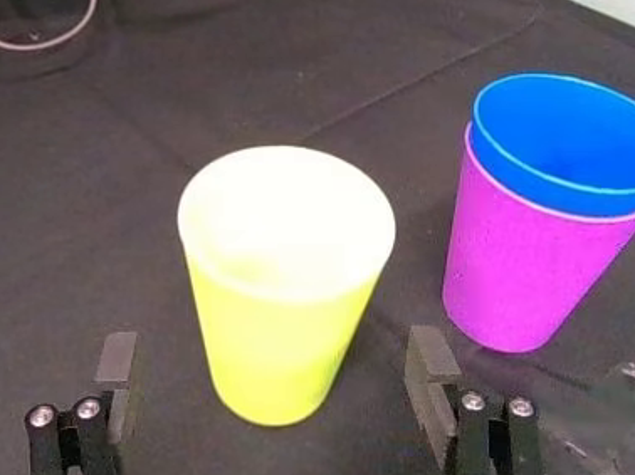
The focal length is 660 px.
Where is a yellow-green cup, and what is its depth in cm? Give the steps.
Pixel: (286, 227)
Opposite edges: (214, 384), (318, 151)
Apparent span = √((318 − 214)² + (384 − 151)²) = 255 px
Real span ≈ 8.7 cm
Distance from the camera = focal length × real span / apparent span = 660 × 8.7 / 255 = 22.5 cm
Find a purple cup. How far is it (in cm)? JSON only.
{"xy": [524, 260], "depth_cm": 21.6}
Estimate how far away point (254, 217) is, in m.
0.223
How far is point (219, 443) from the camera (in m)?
0.224
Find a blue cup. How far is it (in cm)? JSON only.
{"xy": [570, 143], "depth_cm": 24.7}
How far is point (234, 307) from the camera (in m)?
0.180
